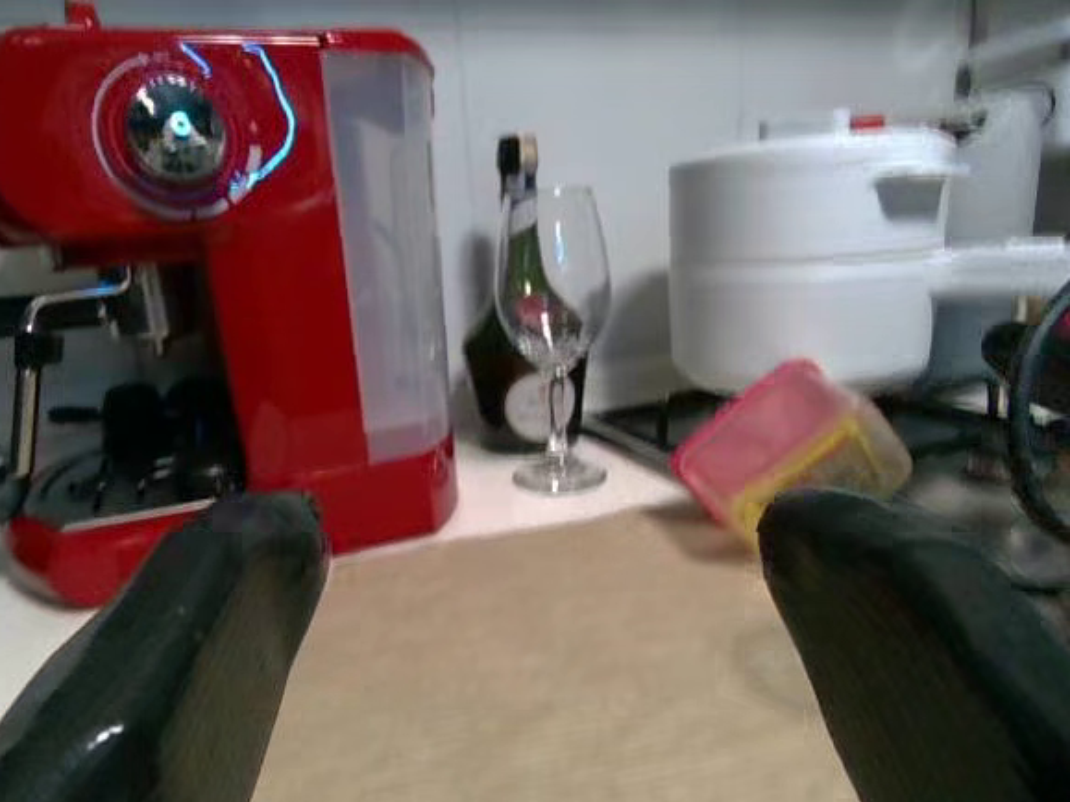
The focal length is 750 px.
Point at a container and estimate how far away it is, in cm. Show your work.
Location: (788, 438)
Edge pixels: (716, 518), (871, 401)
Apparent size = √((871 - 716)² + (518 - 401)²) = 194 px
Physical size ≈ 9.0 cm
Depth = focal length · physical size / apparent size = 750 · 9.0 / 194 = 34.8 cm
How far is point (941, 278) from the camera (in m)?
0.488
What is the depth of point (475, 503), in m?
0.487
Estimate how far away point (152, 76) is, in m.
0.331
